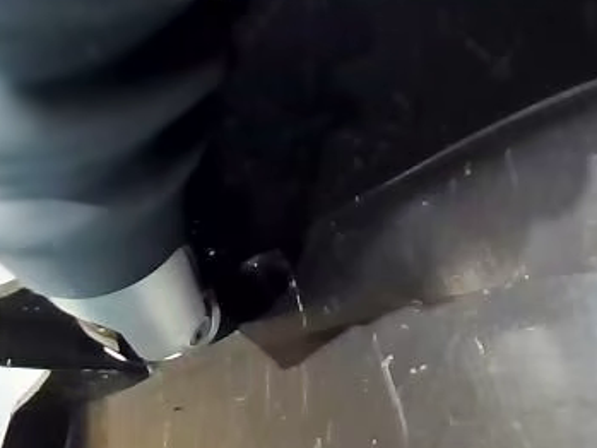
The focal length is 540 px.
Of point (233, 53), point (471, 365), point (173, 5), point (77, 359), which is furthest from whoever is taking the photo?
point (77, 359)

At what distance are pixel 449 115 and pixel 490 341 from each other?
47mm

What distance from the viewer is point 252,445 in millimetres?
135

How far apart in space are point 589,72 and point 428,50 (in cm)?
3.1

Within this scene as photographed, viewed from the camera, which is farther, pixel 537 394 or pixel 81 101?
pixel 537 394

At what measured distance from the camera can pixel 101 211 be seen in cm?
8.4

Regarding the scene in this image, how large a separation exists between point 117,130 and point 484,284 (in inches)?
3.02

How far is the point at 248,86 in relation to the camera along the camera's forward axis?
0.344 feet

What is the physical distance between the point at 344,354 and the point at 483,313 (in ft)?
0.12

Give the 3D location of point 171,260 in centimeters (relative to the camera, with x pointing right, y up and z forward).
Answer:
(-2.4, -0.7, 10.4)

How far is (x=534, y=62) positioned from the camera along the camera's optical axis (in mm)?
97

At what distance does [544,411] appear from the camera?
95 mm

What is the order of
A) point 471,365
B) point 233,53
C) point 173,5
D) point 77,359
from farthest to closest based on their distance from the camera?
point 77,359
point 471,365
point 233,53
point 173,5

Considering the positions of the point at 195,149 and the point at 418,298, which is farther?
the point at 418,298

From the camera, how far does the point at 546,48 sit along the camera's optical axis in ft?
0.31

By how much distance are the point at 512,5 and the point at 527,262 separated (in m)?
0.05

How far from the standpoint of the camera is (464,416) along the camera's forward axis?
104mm

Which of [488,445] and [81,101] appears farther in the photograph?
[488,445]

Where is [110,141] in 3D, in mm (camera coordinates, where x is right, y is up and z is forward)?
(-24, 11, 74)

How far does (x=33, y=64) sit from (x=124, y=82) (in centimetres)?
1.1

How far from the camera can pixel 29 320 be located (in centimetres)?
15.4

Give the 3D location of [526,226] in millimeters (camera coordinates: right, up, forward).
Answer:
(46, -1, 105)

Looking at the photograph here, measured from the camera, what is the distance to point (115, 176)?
8.1cm
